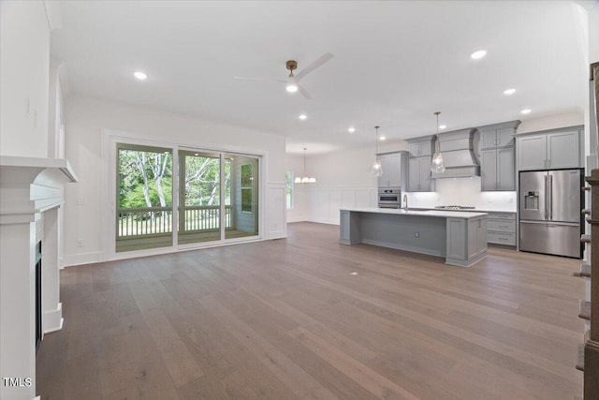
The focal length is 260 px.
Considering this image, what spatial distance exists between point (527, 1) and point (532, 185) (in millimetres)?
4476

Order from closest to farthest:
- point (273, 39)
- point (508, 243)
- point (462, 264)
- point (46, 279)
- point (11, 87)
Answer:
point (11, 87)
point (46, 279)
point (273, 39)
point (462, 264)
point (508, 243)

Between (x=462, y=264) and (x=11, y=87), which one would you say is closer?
(x=11, y=87)

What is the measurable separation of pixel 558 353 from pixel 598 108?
6.39 feet

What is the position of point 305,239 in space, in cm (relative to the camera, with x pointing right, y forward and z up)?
(17, 705, -107)

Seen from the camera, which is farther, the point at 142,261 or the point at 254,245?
the point at 254,245

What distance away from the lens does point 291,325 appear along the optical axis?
241 cm

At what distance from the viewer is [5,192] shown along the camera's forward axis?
113 centimetres

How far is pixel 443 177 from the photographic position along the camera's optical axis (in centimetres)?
712

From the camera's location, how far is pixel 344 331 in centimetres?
231

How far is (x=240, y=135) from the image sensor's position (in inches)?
256

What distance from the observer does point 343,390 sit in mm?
1606

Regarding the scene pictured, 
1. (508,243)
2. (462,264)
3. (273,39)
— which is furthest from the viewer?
(508,243)

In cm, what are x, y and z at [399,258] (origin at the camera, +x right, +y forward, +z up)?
(189, 489, -110)

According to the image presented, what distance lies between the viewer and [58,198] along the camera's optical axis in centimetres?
228

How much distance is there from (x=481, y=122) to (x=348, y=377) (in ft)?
21.5

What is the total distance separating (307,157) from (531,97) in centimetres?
804

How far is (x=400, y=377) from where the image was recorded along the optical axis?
1.72 m

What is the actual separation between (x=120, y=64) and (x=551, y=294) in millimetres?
6160

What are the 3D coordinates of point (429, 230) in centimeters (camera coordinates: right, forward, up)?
(260, 518, -62)

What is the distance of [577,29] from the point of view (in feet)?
8.63

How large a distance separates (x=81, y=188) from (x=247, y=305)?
386 cm

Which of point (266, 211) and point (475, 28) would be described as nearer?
point (475, 28)
